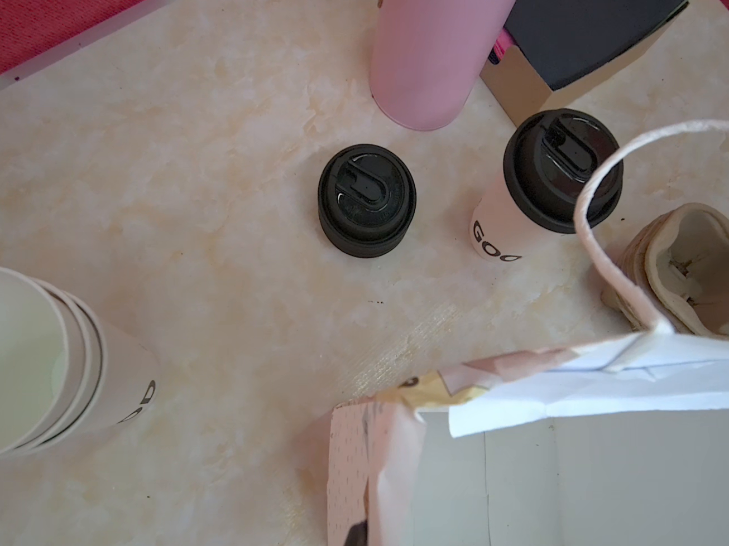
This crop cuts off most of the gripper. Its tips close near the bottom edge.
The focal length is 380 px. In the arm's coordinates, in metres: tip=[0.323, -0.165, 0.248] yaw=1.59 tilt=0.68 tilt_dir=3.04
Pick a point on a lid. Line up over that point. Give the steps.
Lid: pixel (365, 182)
Spot straight below the gripper: (339, 450)
Error right in the picture ≈ 0.019 m
Error up in the picture ≈ 0.212 m
Picture right, in the arm's axes = (cos(yaw), sin(yaw)) = (cos(1.59), sin(1.59)) = (-0.019, 1.000)
Picture up, in the arm's axes = (-sin(yaw), cos(yaw)) = (-1.000, -0.019)
Move = error right * picture right + error up * picture up = 0.019 * (-0.019, 1.000) + 0.212 * (-1.000, -0.019) = (-0.212, 0.015) m
New position = tip + move = (0.323, -0.165) + (-0.212, 0.015) = (0.111, -0.150) m
Length of the move = sqrt((-0.212)^2 + 0.015^2) = 0.213 m
Lined up to begin with (within 0.02 m)? 0.213 >= 0.02, so no
